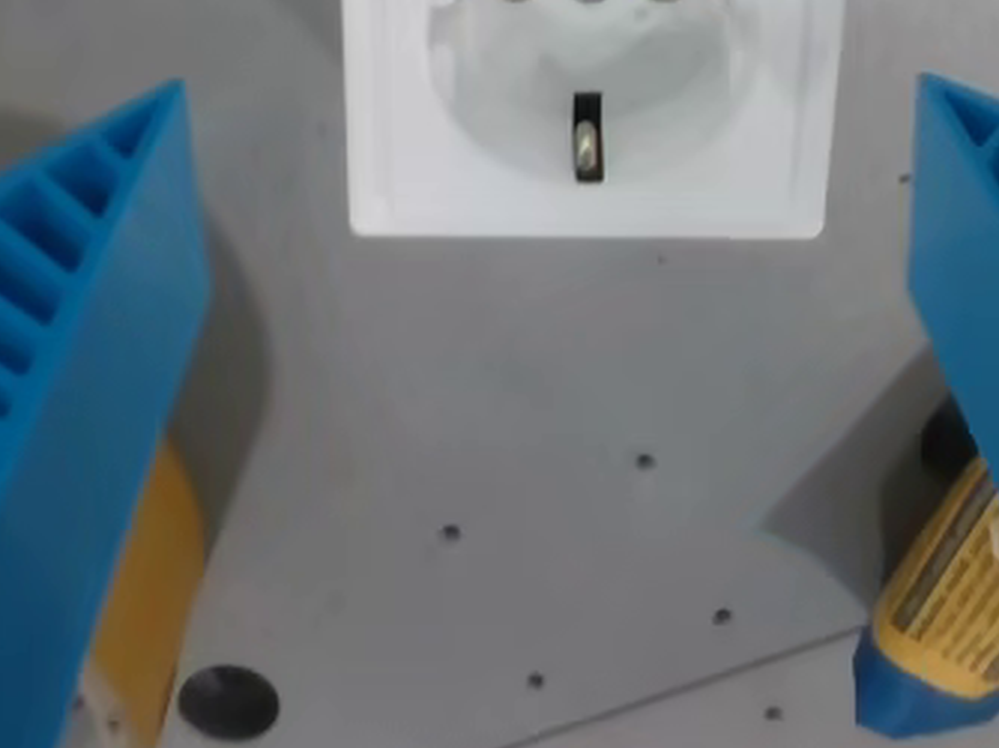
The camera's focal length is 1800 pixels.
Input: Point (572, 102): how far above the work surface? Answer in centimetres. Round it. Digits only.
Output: 3
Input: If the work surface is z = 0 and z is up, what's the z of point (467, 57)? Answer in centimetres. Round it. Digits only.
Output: 4
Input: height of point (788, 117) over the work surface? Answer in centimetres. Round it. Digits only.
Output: 5
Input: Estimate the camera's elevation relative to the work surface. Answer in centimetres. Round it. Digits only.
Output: 25
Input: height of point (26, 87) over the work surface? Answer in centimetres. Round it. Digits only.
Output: 0
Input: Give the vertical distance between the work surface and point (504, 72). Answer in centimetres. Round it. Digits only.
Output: 4
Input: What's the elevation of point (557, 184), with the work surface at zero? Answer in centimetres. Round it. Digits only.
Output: 5
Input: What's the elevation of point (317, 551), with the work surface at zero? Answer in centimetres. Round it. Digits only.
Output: 0
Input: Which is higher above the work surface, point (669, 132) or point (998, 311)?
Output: point (998, 311)
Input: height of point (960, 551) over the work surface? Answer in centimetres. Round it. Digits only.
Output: 3
